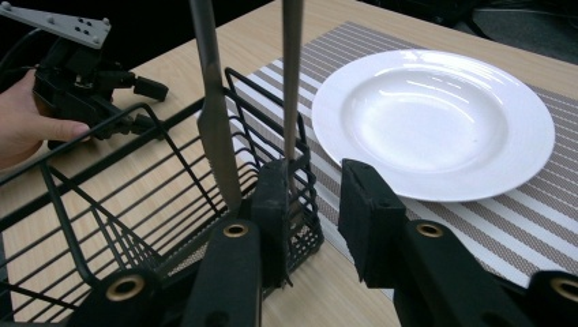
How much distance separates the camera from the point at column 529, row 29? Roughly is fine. Its depth is about 1496 millimeters.
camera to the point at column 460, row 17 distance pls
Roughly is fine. About 1529 millimeters from the camera.
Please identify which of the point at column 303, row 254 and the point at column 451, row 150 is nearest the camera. The point at column 303, row 254 is closest.
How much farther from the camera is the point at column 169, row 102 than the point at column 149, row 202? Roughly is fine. 108 millimeters, approximately.
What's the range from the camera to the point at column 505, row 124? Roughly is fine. I'd estimate 269 millimeters.
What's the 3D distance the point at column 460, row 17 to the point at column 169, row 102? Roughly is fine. About 1684 millimeters, straight-line.
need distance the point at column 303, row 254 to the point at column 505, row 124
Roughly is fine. Roughly 220 millimeters.
